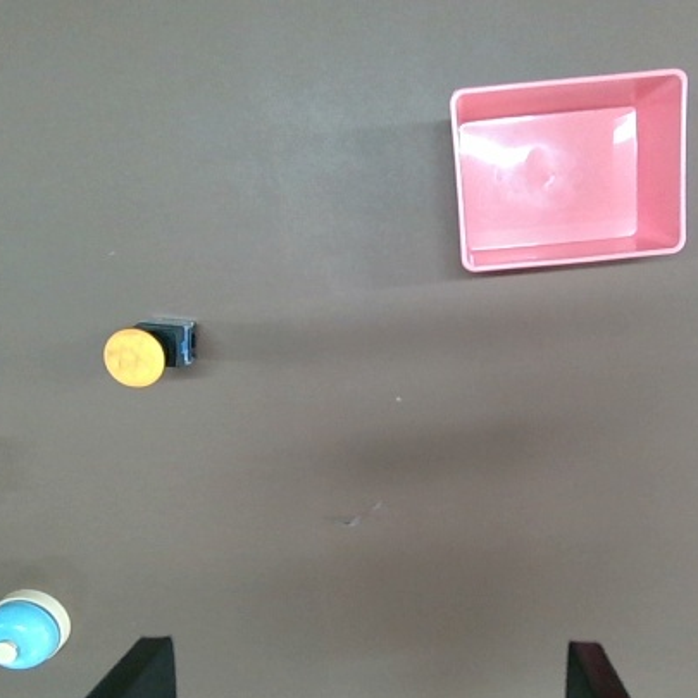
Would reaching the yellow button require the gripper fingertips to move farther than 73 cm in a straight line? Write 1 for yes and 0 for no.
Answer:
0
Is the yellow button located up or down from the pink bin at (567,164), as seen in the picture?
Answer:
Down.
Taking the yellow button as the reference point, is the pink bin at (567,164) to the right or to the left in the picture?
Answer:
Right.
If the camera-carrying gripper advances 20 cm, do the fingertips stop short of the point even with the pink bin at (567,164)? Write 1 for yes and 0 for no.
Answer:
1
